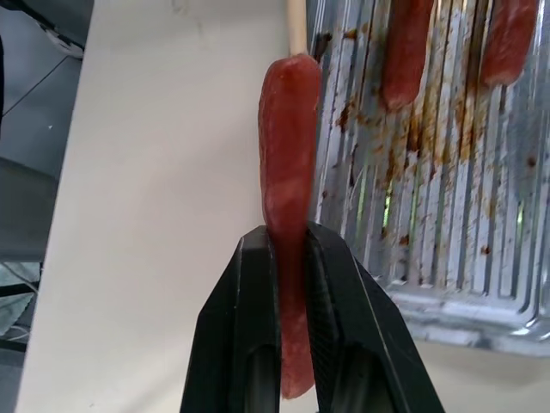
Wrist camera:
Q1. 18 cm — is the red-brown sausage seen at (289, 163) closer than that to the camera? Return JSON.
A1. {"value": true}

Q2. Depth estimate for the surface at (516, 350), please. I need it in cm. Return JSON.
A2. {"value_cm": 16.3}

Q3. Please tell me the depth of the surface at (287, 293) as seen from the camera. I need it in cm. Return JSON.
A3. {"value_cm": 8.9}

